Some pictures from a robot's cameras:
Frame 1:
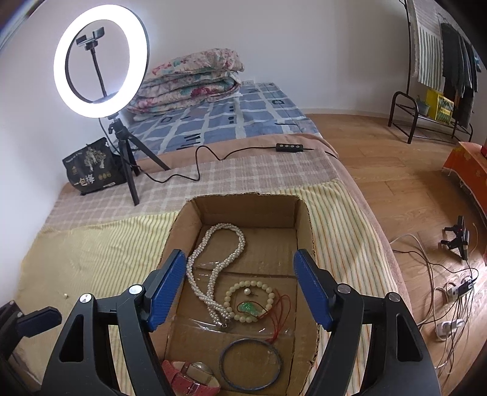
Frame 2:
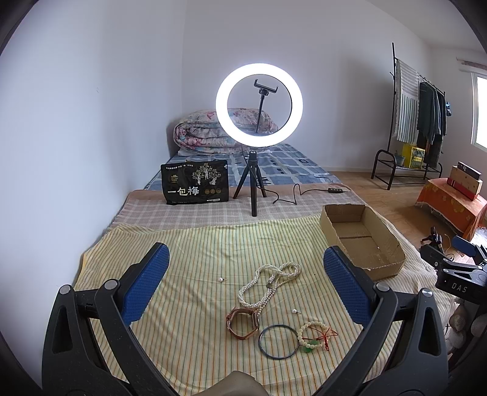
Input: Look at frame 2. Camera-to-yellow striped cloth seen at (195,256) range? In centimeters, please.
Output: 41.4
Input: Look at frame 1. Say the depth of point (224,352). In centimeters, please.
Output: 16.3
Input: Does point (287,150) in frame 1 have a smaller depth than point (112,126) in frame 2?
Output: Yes.
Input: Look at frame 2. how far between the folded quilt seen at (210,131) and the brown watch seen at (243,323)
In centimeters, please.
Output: 117.3
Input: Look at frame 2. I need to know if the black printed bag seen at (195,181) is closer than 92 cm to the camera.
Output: Yes.
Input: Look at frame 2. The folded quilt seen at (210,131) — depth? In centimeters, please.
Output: 122.3
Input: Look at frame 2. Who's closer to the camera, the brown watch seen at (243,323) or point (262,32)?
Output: brown watch seen at (243,323)
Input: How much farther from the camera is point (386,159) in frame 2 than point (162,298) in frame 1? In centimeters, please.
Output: 167.2
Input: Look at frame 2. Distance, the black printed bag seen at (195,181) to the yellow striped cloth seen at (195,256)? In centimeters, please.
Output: 28.5
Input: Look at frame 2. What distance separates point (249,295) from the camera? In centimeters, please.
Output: 32.4
